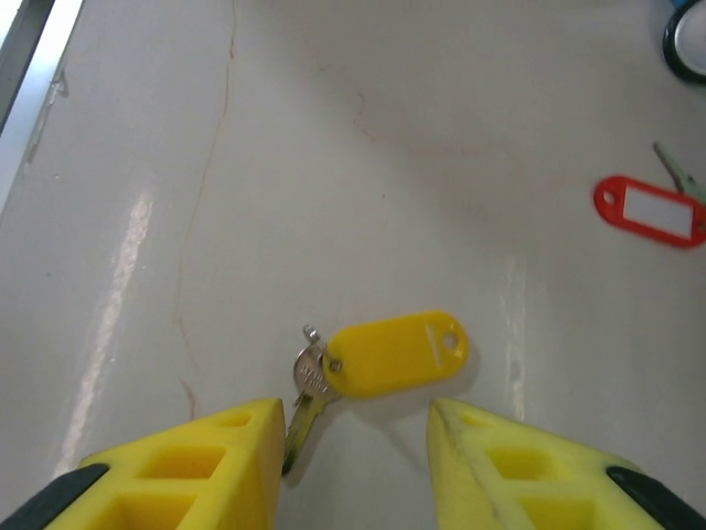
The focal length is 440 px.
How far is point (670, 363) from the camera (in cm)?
15.7
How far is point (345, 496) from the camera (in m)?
0.125
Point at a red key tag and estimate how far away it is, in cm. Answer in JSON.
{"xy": [648, 210], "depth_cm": 17.2}
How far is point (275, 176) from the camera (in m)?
0.150
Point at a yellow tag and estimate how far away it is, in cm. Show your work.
Position in the image: (415, 350)
Edges: (324, 369), (467, 340)
Span in pixels = sqrt((467 - 324)^2 + (369 - 340)^2) = 146 px
Real span: about 4.8 cm
Distance = focal length * real span / span in pixels = 440 * 4.8 / 146 = 14.5 cm
